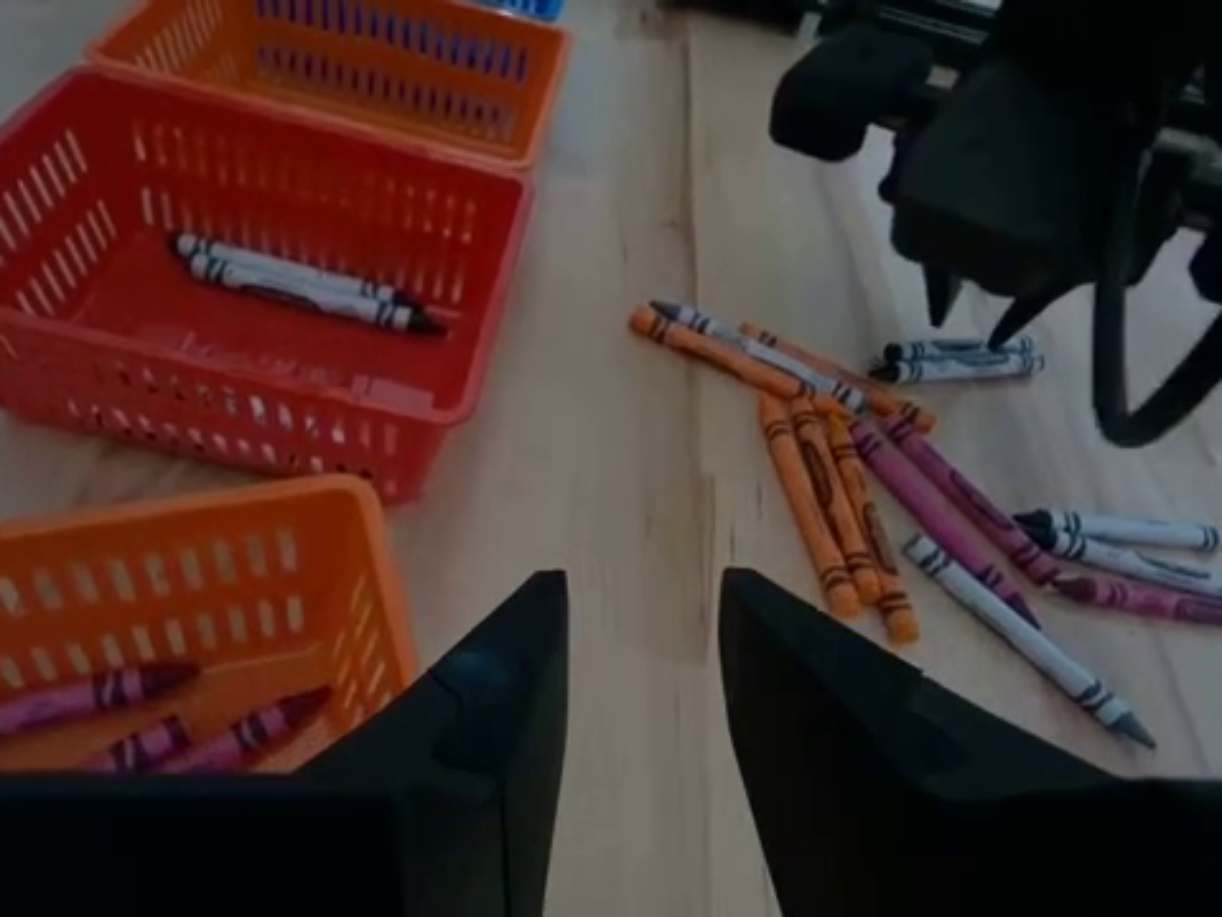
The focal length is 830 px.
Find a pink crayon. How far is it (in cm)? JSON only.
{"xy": [905, 482], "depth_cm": 29.5}
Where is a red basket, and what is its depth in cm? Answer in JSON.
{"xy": [29, 268], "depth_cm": 24.6}
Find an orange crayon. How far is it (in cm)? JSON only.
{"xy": [826, 559], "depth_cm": 26.5}
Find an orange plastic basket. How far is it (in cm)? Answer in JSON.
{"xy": [436, 72], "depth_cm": 35.7}
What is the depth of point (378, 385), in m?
0.278
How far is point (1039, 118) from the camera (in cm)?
24.1
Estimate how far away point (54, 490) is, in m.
0.230
